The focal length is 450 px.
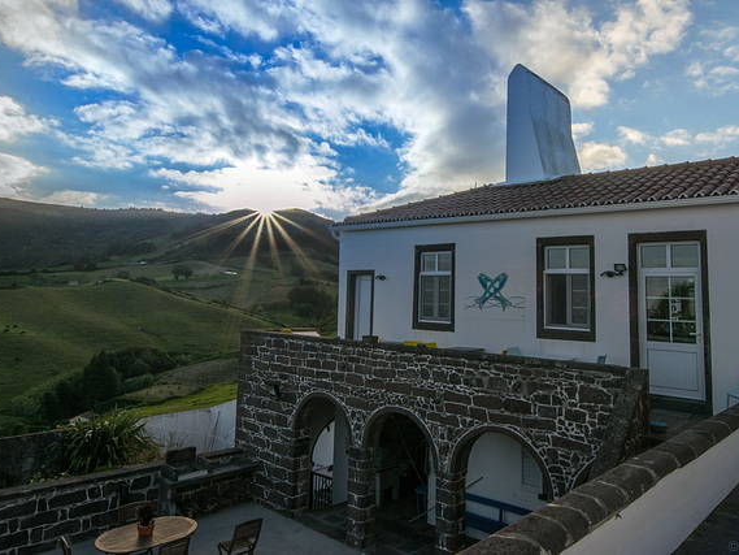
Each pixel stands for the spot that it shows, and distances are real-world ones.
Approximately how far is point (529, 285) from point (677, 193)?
2983 mm

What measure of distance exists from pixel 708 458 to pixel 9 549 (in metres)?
10.9

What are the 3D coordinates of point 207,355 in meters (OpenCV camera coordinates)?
(-13.75, 6.62, 38.56)

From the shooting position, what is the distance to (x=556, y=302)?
901 cm

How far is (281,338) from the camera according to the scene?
1106cm

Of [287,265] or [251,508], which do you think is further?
[287,265]

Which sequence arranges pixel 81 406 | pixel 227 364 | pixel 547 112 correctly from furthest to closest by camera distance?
pixel 227 364
pixel 81 406
pixel 547 112

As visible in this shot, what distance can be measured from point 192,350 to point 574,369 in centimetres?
3782

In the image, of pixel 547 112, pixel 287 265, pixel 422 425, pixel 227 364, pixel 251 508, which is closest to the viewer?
pixel 422 425

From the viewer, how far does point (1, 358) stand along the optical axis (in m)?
33.0

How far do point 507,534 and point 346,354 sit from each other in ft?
23.7

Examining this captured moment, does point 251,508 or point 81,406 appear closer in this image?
point 251,508

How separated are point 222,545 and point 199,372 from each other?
28344mm

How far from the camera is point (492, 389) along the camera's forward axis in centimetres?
711

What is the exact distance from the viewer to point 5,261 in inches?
1934

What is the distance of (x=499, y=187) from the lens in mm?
12439

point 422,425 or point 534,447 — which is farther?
point 422,425

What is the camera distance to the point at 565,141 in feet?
43.1

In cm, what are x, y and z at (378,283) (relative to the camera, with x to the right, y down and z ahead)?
(24, 17, 1190)

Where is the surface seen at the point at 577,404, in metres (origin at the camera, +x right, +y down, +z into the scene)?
(2.84, 1.74, 6.14)

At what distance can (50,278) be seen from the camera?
47.3 meters

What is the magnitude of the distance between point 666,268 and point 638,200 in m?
1.27

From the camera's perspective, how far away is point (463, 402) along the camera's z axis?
751 cm
